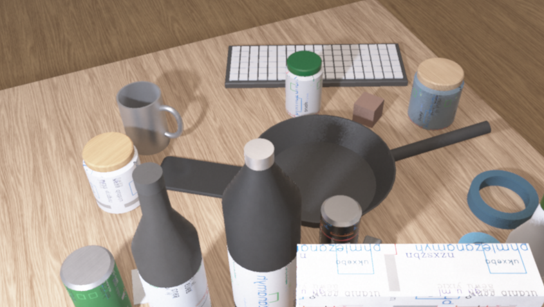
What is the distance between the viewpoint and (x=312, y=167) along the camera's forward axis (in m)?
0.977

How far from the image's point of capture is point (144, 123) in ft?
3.144

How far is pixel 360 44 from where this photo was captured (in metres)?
1.208

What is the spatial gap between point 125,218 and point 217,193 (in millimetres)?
151

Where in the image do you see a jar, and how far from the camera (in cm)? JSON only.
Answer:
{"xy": [436, 94], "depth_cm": 97.5}

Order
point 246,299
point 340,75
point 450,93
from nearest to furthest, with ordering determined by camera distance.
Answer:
point 246,299, point 450,93, point 340,75

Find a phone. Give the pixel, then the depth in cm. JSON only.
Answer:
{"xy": [197, 176], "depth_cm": 96.2}

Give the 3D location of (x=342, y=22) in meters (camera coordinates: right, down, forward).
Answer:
(0.158, -0.294, 1.293)

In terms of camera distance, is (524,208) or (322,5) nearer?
(524,208)

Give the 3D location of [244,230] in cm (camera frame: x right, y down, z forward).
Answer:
(-2.9, 8.1, 60.5)

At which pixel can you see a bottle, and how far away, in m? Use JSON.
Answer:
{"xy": [262, 230], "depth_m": 0.601}

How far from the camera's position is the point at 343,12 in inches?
52.09

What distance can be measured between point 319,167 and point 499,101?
4.269ft

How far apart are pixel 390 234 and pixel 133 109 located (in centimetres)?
45.4

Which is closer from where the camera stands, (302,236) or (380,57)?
(302,236)

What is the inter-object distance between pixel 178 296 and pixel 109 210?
29.6 centimetres

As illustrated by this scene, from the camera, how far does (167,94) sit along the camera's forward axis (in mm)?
1127

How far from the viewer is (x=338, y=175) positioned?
3.157 ft

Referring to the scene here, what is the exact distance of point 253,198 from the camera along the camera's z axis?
0.590 metres

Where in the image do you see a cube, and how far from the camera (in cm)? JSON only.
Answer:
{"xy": [367, 109], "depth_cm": 102.5}

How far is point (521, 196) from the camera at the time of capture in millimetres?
924
